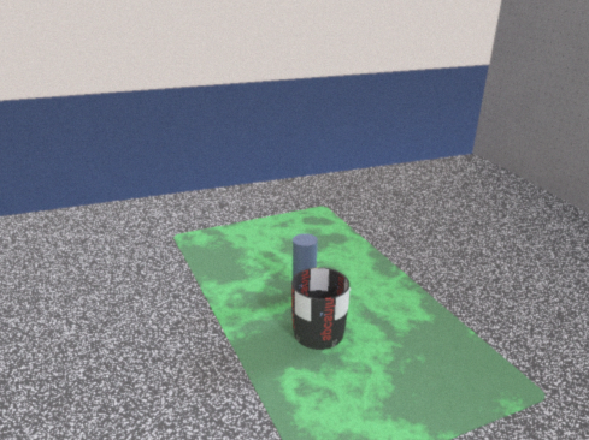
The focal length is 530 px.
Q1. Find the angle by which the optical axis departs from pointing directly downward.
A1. 63 deg.

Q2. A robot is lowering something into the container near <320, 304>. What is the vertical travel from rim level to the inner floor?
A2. 7.0 centimeters.

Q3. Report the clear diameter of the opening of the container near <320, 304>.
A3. 6.0 centimeters.

